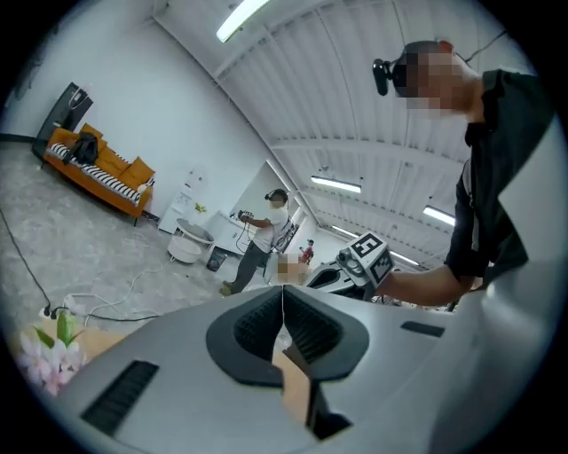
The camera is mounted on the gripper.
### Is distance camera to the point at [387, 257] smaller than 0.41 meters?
yes

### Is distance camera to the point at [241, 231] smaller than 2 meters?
no

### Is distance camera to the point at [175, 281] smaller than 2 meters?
yes

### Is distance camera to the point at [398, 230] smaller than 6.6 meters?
yes

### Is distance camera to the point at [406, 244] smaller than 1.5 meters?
no

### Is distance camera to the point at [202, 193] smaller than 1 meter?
no

